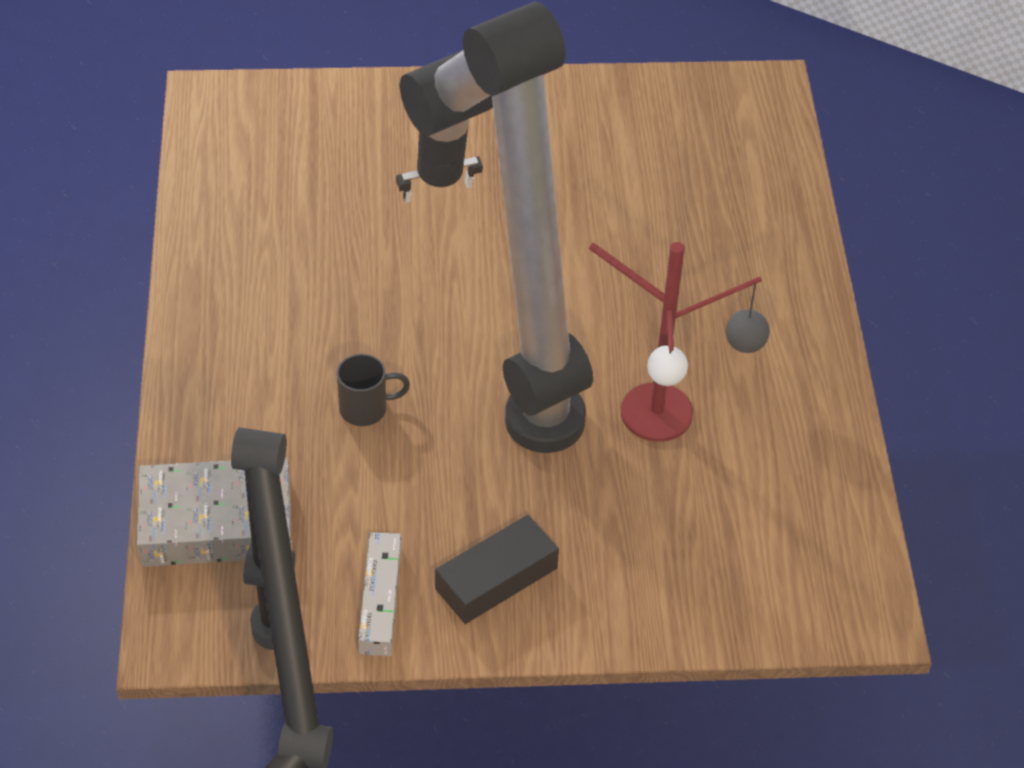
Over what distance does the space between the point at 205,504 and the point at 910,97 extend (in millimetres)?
2401

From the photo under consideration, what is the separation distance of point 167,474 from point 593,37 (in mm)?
2205

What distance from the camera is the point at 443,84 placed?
110.47 inches

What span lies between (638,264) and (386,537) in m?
0.70

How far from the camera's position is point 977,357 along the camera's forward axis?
423.8 centimetres

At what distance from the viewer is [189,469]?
2988 mm

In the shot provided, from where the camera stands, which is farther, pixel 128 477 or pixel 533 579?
pixel 128 477

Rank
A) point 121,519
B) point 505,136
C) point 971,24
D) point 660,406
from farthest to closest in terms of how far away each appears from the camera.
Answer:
point 971,24 → point 121,519 → point 660,406 → point 505,136

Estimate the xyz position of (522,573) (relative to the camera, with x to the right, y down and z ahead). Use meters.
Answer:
(0.015, 0.269, 2.900)

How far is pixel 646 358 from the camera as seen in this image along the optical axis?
3216 millimetres

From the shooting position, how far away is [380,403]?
3097 millimetres

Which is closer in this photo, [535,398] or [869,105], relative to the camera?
[535,398]

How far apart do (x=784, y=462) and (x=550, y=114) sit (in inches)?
32.69

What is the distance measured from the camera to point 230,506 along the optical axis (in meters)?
2.95

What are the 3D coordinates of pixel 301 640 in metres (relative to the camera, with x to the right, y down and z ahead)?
(-0.266, 0.324, 2.578)

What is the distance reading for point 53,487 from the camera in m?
3.97

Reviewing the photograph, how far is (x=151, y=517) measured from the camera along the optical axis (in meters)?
2.93
